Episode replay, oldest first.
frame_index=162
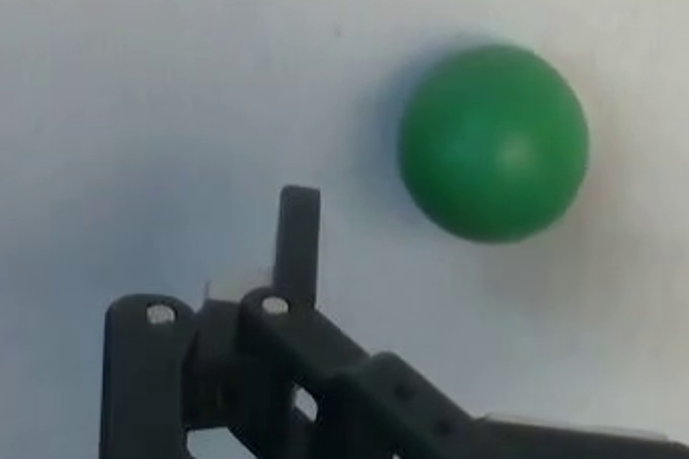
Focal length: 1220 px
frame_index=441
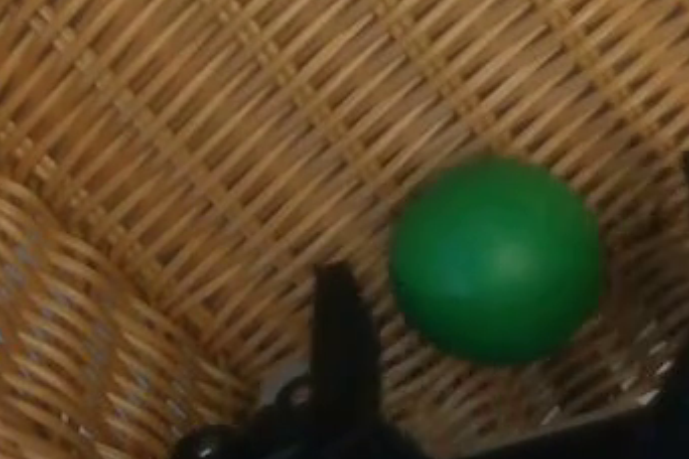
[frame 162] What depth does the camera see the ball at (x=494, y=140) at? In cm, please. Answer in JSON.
{"answer_cm": 26.1}
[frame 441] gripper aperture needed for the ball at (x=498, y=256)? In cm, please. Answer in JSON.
{"answer_cm": 4.2}
